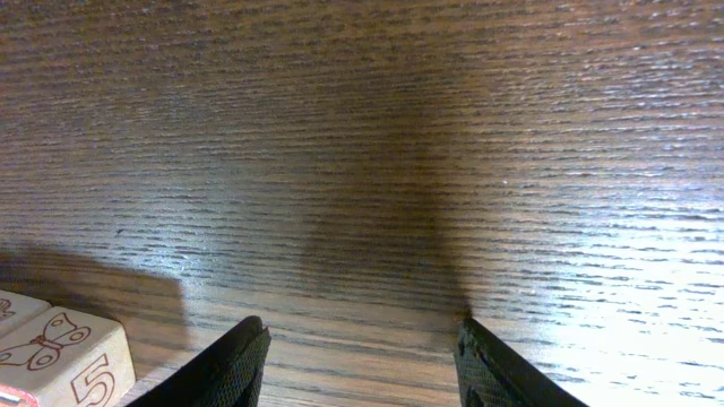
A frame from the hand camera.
[request] Tell me the distance from the viewpoint to the spot at (457, 184). Report lengths in cm. No need to be exact. Answer in JSON.
[reply] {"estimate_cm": 8}
[request] Tell me the distance from the viewpoint to the spot at (681, 199). Report lengths in cm. No need to be exact. Answer in JSON.
[reply] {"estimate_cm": 7}
[request] Tell me the distance from the viewpoint to the spot at (467, 98). Report lengths in cm. No need to be exact. Answer in JSON.
[reply] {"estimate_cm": 8}
[request] Tell me the distance from the viewpoint to the spot at (398, 167). Report lengths in cm. No need to be exact. Answer in JSON.
[reply] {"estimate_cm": 9}
